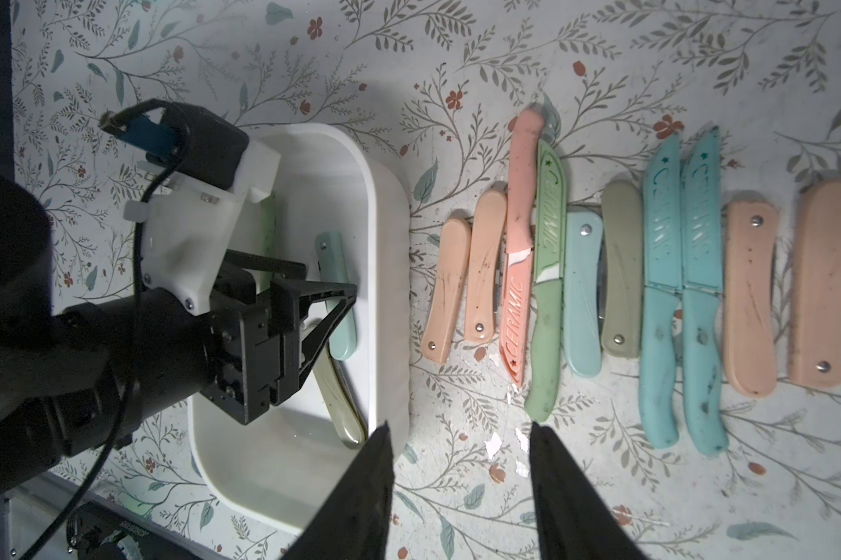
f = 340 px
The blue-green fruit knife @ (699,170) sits 19 cm from the gripper's fingertips.
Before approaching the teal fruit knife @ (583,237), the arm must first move 7 cm to the right and 0 cm up.
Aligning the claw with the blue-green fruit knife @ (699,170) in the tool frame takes 13 cm to the right and 4 cm up.
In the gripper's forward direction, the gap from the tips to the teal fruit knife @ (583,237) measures 13 cm.
